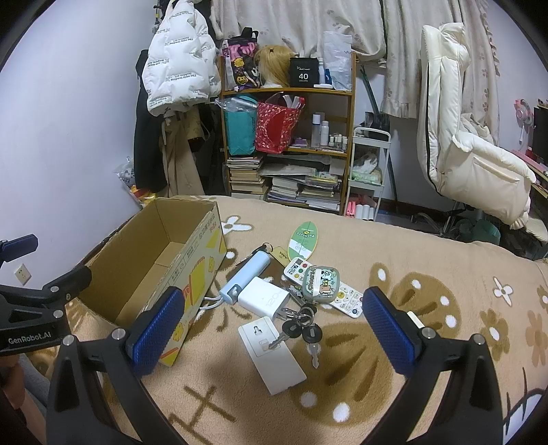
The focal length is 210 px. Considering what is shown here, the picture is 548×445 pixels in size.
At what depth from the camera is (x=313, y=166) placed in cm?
113.7

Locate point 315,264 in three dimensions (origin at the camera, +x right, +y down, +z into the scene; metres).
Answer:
(0.075, 0.067, 0.377)

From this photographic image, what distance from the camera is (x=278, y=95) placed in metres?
0.87

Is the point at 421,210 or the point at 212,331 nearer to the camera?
the point at 212,331

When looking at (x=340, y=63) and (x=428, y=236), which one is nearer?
(x=428, y=236)

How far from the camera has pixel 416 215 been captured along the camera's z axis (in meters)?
1.15

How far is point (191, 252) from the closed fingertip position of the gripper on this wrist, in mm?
177

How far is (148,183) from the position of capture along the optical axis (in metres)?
1.02

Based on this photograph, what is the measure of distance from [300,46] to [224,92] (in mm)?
491

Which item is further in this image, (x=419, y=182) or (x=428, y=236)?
(x=419, y=182)

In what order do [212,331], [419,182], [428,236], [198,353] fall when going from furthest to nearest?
[419,182] > [428,236] > [212,331] > [198,353]

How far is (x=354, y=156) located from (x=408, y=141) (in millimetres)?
419

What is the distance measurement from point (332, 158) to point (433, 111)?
62.4 cm

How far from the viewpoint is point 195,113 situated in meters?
0.99

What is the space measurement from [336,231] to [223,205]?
1.010 ft

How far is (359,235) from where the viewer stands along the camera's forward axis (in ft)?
1.47

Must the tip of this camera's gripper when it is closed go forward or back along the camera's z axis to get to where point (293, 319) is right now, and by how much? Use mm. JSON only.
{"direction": "forward", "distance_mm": 154}

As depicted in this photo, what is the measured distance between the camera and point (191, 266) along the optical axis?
26.9 cm

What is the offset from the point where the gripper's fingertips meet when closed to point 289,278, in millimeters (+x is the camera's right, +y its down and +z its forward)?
(25, 48, 211)

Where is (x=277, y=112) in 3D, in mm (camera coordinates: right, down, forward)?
(15, -530, 870)

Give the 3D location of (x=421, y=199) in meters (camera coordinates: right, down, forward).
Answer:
(1.013, -0.195, 1.191)

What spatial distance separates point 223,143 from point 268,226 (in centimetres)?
89.9

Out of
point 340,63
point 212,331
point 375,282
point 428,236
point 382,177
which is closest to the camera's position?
point 212,331

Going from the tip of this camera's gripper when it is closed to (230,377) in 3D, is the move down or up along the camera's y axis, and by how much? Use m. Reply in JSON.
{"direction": "down", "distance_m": 0.154}

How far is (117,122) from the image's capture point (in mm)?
860

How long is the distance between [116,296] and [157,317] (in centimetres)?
29.6

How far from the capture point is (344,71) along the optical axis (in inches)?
29.50
